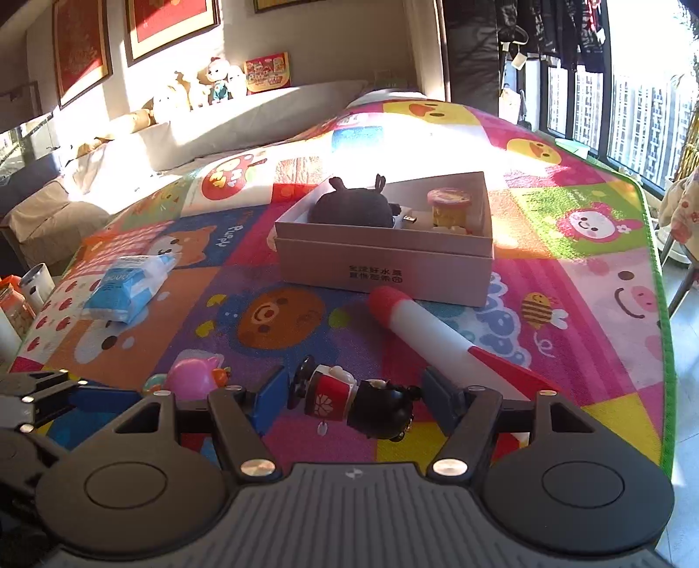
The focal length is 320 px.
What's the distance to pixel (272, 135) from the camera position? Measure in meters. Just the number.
1.436

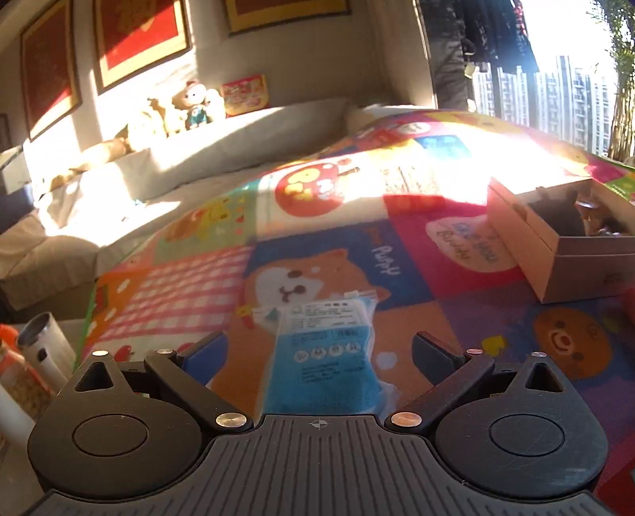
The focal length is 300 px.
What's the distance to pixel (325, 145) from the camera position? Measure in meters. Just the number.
1.365

